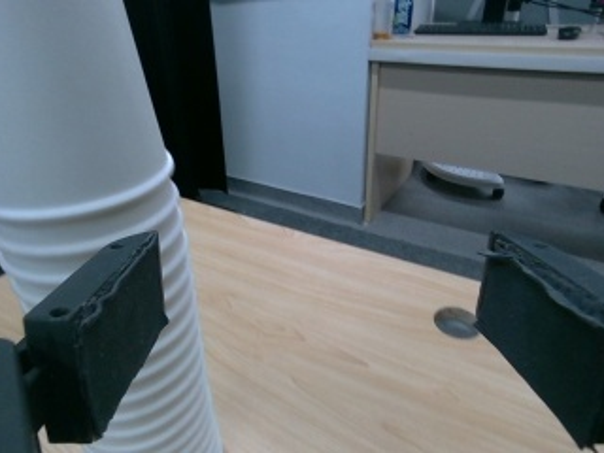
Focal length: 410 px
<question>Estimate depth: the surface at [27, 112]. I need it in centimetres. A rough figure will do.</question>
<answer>Approx. 15 centimetres.</answer>
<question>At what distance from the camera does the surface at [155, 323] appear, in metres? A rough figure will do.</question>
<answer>Approx. 0.10 metres.</answer>
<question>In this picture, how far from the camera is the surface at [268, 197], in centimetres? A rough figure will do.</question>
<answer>Approx. 204 centimetres.</answer>
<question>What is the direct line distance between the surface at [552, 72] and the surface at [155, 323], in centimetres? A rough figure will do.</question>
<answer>Approx. 148 centimetres.</answer>
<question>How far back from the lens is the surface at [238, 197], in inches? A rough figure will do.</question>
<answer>Approx. 81 inches.</answer>
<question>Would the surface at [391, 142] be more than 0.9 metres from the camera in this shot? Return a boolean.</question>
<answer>True</answer>
